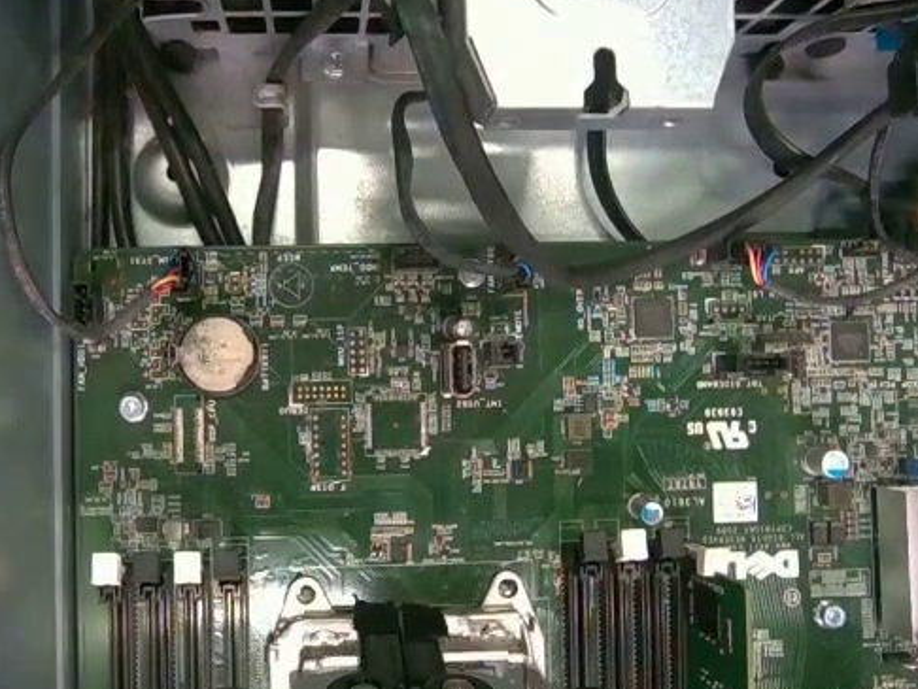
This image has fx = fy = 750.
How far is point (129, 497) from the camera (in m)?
0.207
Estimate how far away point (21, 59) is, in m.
0.181
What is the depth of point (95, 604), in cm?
20.3
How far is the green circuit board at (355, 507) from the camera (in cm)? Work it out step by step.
Actual size ≈ 22.8 cm
Opposite edges: (76, 500), (873, 520)
Size in the image = √((873 - 76)² + (520 - 500)²) = 797 px
Depth = focal length · actual size / size in the image = 750 · 22.8 / 797 = 21.5 cm
